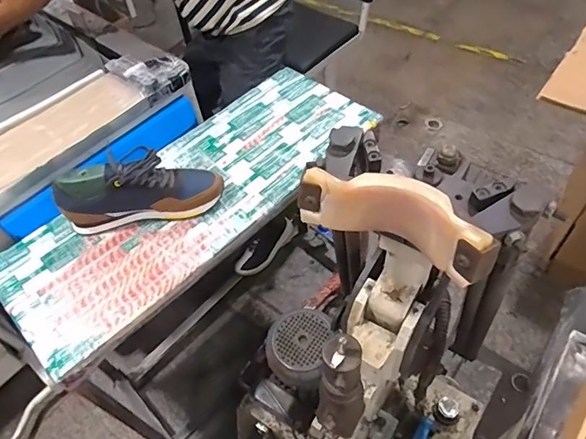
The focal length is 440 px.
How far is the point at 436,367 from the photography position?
0.732 meters

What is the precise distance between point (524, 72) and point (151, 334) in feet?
7.030

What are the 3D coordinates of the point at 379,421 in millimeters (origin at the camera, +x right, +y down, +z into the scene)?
(183, 426, 936)

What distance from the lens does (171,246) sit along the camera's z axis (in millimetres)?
863

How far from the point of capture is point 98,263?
850mm

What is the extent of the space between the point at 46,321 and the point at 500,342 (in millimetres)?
1294

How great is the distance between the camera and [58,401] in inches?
55.59

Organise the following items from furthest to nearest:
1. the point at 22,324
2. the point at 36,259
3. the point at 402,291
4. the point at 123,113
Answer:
the point at 123,113 > the point at 36,259 > the point at 22,324 > the point at 402,291

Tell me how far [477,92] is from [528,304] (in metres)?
1.168

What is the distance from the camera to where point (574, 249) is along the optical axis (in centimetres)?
136.9

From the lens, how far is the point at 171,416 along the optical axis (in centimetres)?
131.6

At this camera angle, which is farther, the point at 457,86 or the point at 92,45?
the point at 457,86

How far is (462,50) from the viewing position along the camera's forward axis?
7.872 feet

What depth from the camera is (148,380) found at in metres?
1.450

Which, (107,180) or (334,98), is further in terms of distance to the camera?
(334,98)

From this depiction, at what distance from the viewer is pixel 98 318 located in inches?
30.52

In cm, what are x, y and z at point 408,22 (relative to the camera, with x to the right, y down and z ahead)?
(63.5, -108.1, 243.8)

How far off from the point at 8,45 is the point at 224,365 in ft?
3.820

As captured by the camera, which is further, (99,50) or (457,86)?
(457,86)

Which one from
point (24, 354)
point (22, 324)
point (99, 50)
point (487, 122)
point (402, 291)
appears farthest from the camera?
point (487, 122)

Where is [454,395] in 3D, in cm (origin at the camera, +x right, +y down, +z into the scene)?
(40.1, 43.6, 110.0)

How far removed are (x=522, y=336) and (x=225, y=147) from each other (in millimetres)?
1101

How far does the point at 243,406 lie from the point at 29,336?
1.832 ft
